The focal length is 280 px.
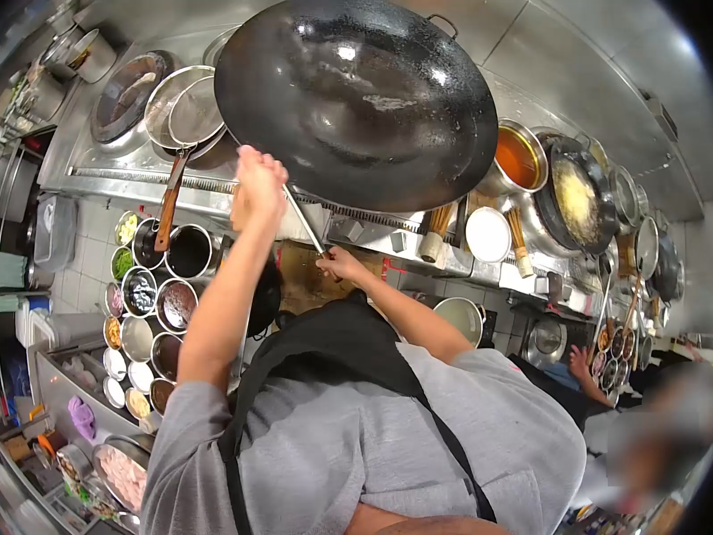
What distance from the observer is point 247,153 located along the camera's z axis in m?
0.396

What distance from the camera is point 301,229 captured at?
75.0cm

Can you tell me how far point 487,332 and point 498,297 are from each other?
25.2 centimetres

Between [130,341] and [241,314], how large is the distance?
2.123 ft

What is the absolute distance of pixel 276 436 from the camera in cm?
18.9

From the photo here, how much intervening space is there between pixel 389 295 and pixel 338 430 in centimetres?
37.6

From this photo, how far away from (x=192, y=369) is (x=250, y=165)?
31.9 cm

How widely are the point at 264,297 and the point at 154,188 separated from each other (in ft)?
2.672

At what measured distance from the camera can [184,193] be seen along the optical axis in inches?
30.10

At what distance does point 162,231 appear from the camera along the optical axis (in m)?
0.543

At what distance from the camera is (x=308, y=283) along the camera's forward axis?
168.2 cm

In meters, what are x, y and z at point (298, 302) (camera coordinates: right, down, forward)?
(-0.330, 0.202, 1.532)

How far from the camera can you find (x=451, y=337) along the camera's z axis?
437mm

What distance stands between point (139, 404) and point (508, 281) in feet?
4.452

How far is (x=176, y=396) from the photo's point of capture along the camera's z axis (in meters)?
0.251

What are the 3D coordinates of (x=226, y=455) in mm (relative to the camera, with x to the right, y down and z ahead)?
(-104, 155, 168)

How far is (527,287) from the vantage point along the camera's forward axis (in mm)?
846

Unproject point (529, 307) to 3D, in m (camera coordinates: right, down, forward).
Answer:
(1.172, 0.257, 1.568)
